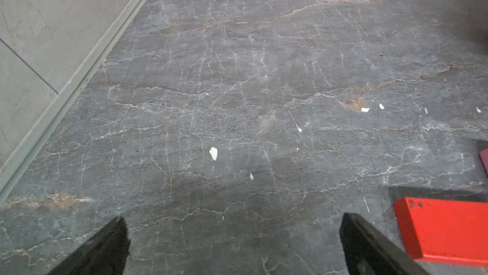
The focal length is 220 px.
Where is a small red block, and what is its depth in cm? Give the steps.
Position in the image: (460, 233)
Opposite edges: (468, 265), (474, 202)
Span in the image = √((474 − 468)² + (265 − 202)²) = 63 px
True span ≈ 3.3 cm
Distance = focal length × true span / span in the image = 220 × 3.3 / 63 = 11.5 cm
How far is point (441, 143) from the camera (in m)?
0.161
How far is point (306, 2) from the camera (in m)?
0.269
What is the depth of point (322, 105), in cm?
18.6
